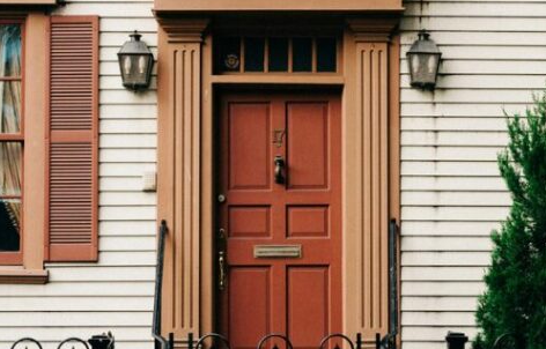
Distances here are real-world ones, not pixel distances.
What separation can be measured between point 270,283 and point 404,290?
1.03 metres

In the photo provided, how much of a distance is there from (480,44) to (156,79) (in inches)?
97.6

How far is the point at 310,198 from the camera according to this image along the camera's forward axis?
857 centimetres

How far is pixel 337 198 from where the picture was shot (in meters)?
8.57

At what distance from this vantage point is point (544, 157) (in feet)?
25.4

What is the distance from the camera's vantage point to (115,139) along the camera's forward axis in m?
8.53

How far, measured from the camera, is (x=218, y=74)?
8609mm

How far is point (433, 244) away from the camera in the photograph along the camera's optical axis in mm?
8371

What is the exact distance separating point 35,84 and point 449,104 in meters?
3.16

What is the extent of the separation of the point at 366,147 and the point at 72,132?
7.28ft

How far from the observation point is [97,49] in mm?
8556

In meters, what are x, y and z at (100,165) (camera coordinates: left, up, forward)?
(1.31, 0.06, 8.52)

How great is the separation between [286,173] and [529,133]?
6.18 ft

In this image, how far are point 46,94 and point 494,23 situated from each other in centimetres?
344

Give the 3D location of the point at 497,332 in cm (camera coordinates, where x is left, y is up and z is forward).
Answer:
(-157, -110, 770)

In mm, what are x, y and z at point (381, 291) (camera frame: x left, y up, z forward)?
(-812, -881, 8324)

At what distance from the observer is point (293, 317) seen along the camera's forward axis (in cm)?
850

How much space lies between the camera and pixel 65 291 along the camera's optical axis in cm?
845
